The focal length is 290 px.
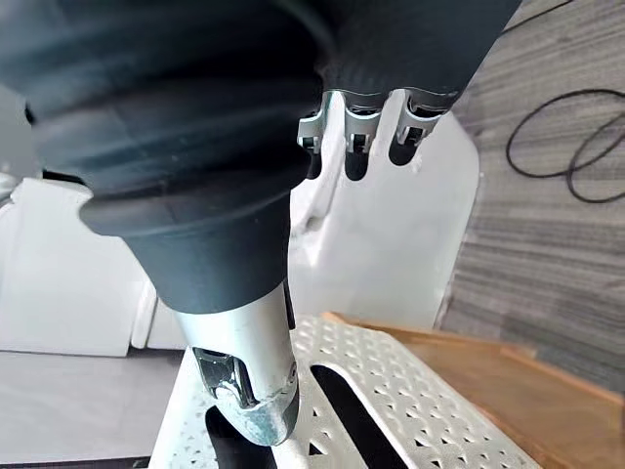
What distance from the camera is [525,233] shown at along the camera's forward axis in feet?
1.915

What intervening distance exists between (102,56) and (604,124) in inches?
29.76

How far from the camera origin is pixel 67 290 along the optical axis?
36.0 cm

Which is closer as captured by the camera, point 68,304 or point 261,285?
point 261,285

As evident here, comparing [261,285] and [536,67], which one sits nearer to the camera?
[261,285]

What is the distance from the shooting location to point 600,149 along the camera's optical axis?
1.669 feet

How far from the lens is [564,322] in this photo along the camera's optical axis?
49.5cm

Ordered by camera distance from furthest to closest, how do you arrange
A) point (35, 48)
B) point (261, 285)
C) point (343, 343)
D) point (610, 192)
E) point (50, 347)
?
point (610, 192) → point (50, 347) → point (343, 343) → point (261, 285) → point (35, 48)

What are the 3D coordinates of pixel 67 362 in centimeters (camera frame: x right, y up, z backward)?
(-26.0, -12.8, -32.2)

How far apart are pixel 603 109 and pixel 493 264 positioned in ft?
1.090

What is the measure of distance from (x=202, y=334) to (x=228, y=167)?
1.40 inches

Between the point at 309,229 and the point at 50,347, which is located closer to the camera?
the point at 50,347

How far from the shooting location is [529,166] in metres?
0.607

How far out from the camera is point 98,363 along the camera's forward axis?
33.5 centimetres

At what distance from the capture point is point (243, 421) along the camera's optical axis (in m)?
0.077

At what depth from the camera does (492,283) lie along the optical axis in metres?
0.614

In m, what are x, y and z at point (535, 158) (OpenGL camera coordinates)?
(0.472, 0.178, -0.601)

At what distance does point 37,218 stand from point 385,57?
424 mm

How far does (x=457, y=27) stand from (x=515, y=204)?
67.0cm

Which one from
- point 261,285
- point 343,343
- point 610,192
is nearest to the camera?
point 261,285

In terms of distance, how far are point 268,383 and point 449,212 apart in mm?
679

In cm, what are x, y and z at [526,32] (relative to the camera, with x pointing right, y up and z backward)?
(52.3, 50.2, -68.3)

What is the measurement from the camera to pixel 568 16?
606 millimetres
